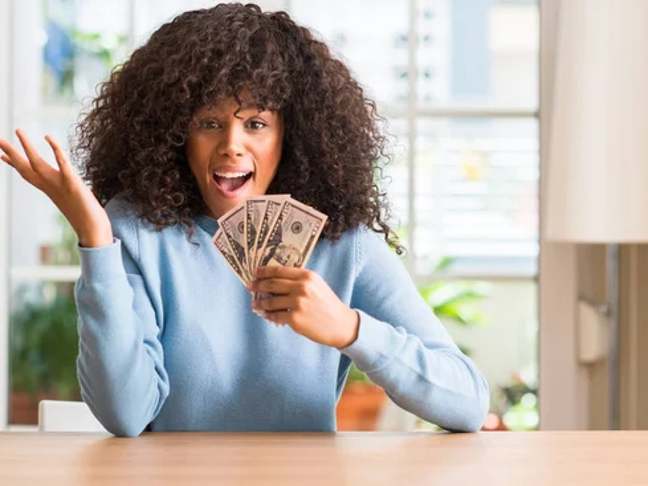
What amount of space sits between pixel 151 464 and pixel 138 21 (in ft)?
8.27

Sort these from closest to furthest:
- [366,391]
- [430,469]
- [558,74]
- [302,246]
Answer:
[430,469] → [302,246] → [558,74] → [366,391]

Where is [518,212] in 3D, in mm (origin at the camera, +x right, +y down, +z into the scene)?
(804, -126, 4513)

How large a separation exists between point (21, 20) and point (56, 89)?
39cm

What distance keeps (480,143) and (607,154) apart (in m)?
1.36

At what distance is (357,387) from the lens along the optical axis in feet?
14.9

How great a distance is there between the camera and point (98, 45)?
4.35 metres

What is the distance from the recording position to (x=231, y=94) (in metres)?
1.81

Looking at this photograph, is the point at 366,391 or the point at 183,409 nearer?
the point at 183,409

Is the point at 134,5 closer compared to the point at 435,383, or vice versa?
the point at 435,383

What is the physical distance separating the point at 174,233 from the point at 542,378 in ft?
6.46

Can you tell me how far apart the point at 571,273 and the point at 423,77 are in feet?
3.24

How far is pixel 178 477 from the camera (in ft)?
4.44

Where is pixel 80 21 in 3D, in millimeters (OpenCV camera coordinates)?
(-959, -870, 4333)

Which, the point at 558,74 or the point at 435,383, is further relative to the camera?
the point at 558,74

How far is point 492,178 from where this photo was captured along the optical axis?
4.29 metres

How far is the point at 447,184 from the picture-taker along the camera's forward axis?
13.7 ft

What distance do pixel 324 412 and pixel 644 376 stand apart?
1.72 metres

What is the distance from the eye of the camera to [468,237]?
13.7 ft

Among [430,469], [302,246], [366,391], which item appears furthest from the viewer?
[366,391]

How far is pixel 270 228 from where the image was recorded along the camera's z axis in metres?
1.67

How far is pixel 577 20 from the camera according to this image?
3.06 metres

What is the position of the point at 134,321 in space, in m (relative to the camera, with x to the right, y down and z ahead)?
(-0.29, 0.12, 1.66)
